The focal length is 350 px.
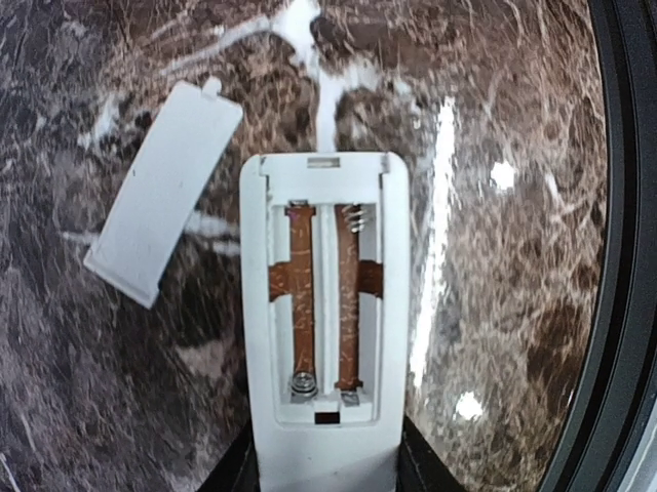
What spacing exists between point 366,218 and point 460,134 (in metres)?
0.043

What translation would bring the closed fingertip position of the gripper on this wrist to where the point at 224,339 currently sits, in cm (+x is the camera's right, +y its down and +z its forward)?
(-2.9, -2.8, 0.2)

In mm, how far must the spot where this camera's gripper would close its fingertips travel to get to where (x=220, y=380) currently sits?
35

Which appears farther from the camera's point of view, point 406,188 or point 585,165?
point 585,165

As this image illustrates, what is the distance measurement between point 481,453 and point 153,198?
0.131m

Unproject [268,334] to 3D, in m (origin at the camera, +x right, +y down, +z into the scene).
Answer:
(-0.011, 0.019, 0.074)

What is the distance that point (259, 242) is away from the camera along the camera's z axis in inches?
2.91

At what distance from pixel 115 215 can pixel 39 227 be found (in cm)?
3.5

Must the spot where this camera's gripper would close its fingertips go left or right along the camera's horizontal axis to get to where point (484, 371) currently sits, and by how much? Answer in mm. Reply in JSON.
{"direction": "right", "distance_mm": 47}

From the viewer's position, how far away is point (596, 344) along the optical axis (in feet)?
0.311

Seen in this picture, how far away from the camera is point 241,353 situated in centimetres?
9.4

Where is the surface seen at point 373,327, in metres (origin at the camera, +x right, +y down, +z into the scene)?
(0.012, 0.018, 0.075)

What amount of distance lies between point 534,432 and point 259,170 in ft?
0.399

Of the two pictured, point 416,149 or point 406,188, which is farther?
point 416,149

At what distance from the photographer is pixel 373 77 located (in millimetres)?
92

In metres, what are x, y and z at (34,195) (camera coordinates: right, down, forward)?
(-0.098, -0.018, 0.092)

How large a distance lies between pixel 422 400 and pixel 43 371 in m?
0.130

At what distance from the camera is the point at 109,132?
92 mm

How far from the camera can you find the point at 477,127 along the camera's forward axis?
0.092 metres

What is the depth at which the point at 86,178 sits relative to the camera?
3.63 inches

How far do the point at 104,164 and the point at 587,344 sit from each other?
0.170m

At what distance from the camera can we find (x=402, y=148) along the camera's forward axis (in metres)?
0.092

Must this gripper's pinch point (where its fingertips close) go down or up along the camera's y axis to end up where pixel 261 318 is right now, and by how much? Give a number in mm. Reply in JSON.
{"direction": "up", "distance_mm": 39}

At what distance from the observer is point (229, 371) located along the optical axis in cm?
9.4
